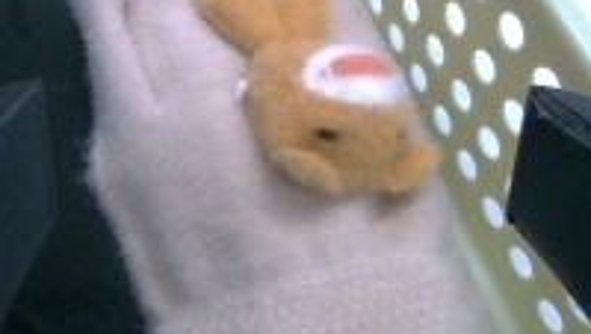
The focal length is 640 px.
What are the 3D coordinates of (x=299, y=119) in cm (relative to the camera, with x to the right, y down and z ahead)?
(0.1, -1.0, 14.1)

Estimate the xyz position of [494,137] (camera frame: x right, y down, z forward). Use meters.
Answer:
(0.050, -0.008, 0.167)

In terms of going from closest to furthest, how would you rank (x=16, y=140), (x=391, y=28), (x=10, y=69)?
1. (x=16, y=140)
2. (x=10, y=69)
3. (x=391, y=28)

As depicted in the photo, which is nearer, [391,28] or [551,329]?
[551,329]

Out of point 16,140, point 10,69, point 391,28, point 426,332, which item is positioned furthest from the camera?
point 391,28

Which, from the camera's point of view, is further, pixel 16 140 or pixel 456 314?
pixel 456 314

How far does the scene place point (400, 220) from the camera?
0.16 metres

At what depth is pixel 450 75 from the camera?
0.579 ft

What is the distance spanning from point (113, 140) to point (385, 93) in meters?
0.07

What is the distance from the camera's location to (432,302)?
0.490ft

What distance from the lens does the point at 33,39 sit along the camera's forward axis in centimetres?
17.6

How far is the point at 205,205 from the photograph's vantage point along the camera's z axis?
0.476 feet

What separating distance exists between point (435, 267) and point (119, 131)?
8.2cm

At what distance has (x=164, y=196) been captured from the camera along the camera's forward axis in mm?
148

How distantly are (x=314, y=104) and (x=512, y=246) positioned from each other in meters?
0.07

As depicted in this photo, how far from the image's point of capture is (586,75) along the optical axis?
133 millimetres

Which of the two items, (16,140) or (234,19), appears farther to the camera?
(234,19)

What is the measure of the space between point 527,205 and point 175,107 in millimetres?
82

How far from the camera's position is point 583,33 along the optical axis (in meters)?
0.13

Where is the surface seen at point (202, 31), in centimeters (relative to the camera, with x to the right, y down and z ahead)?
(-2.5, -3.6, 16.5)

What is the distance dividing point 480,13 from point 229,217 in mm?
77

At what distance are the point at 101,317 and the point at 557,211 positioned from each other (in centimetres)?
10.2

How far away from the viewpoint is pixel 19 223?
94mm
